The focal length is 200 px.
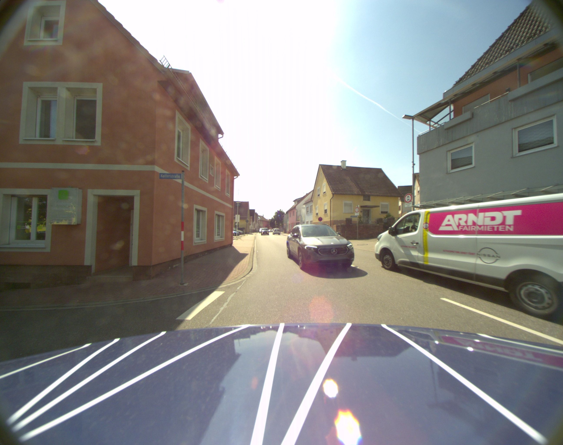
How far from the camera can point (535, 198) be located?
784cm

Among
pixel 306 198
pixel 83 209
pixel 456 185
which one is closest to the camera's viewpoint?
pixel 83 209

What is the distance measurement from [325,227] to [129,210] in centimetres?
2322

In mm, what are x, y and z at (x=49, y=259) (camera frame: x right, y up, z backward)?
(-5750, -869, -4880)

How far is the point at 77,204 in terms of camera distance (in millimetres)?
5179

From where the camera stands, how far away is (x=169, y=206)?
6482 mm

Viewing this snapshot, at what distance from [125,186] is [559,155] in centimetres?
1444

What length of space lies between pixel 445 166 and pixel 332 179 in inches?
591

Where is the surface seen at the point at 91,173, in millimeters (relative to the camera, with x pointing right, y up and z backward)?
(-4737, 1280, -4914)

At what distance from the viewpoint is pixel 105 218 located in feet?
19.7

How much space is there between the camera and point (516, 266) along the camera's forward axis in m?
3.30

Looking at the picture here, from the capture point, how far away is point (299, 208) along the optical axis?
43.4m

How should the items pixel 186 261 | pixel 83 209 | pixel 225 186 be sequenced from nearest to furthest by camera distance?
1. pixel 83 209
2. pixel 186 261
3. pixel 225 186

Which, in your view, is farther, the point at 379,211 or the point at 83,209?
the point at 379,211

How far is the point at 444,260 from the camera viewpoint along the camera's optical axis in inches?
180

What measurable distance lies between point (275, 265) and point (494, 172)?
1081 cm

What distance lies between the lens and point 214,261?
892cm

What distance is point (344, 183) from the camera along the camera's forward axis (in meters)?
25.2

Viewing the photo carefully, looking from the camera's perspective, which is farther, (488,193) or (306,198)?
(306,198)

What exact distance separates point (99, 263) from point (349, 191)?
22.5 m

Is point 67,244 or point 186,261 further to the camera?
point 186,261

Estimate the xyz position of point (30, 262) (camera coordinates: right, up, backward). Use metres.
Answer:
(-6.22, -0.94, -4.87)

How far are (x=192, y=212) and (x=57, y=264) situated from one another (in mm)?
4231
